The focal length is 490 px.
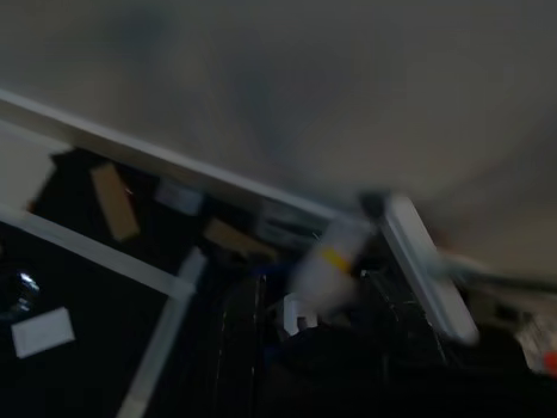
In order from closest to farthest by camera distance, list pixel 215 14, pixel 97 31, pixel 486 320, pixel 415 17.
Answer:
pixel 415 17
pixel 215 14
pixel 97 31
pixel 486 320

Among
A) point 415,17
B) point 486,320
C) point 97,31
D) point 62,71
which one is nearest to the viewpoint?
point 415,17

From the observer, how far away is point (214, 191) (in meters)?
0.746

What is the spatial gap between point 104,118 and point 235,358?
2.100 feet

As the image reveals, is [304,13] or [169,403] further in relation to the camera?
[169,403]

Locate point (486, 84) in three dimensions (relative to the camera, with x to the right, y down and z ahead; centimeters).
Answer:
(16.1, -9.6, 37.9)

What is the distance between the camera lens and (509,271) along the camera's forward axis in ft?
2.191

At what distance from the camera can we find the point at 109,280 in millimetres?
715

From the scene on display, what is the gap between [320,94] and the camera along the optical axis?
0.464m

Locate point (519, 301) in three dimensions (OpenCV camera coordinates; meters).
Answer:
(0.353, 0.135, 0.712)

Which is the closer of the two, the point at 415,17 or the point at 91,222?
the point at 415,17

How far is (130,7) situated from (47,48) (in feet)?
0.571

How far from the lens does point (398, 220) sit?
531 mm

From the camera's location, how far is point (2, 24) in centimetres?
53.9

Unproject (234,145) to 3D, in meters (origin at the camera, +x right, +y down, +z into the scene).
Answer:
(-0.055, -0.080, 0.615)

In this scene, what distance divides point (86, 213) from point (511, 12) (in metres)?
0.630

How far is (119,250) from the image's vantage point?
2.395 feet

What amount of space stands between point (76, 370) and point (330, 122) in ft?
1.590

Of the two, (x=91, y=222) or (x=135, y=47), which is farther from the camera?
(x=91, y=222)

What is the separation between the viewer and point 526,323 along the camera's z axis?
723 mm

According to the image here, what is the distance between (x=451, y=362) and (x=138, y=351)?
2.145ft

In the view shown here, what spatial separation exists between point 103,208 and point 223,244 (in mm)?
192

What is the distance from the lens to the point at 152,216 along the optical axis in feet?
2.463
